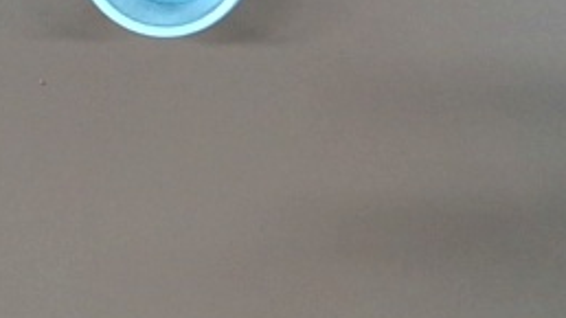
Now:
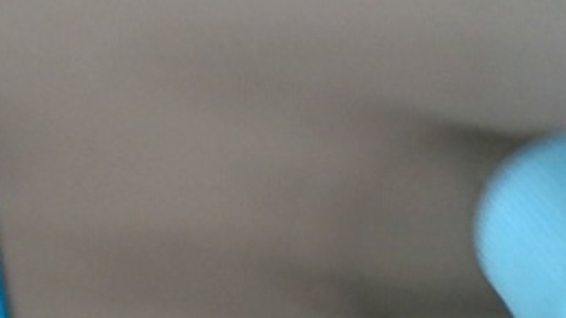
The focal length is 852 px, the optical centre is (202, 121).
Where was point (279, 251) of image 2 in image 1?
out of view
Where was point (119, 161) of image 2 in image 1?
out of view
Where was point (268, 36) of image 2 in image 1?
out of view
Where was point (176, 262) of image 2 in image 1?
out of view
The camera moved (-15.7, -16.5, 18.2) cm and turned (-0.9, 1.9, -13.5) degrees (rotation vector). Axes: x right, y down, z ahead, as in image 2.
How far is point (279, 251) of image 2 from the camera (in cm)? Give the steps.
Same point in image 1: out of view, so can't triangulate
Estimated depth ≈ 34.0 cm
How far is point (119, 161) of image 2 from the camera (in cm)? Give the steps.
Same point in image 1: out of view, so can't triangulate
Estimated depth ≈ 33.3 cm
